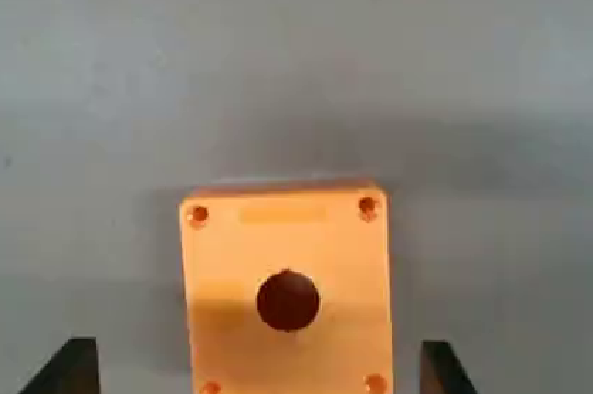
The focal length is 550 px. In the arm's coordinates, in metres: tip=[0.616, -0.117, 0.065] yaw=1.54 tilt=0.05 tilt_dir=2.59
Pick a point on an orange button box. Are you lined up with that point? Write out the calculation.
Orange button box: pixel (287, 292)
Going straight down, the gripper lands at: (267, 303)
Offset right in the picture ≈ 0.007 m
Offset up in the picture ≈ 0.002 m
Picture right, in the arm's axes = (cos(yaw), sin(yaw)) = (cos(1.54), sin(1.54)) = (0.031, 1.000)
Picture up, in the arm's axes = (-sin(yaw), cos(yaw)) = (-1.000, 0.031)
Move = offset right × picture right + offset up × picture up = 0.007 × (0.031, 1.000) + 0.002 × (-1.000, 0.031) = (-0.002, 0.007) m
Goal = tip + move = (0.616, -0.117) + (-0.002, 0.007) = (0.614, -0.110) m
Length of the move = √((-0.002)² + 0.007²) = 0.007 m
Lined up (within 0.02 m)? 0.007 < 0.02, so yes
